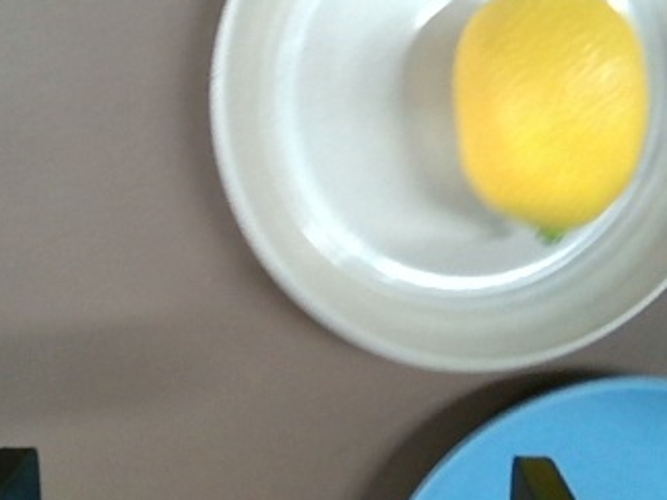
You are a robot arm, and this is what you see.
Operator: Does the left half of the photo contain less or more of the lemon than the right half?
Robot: Less
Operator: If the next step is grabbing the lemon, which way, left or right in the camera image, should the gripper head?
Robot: Right
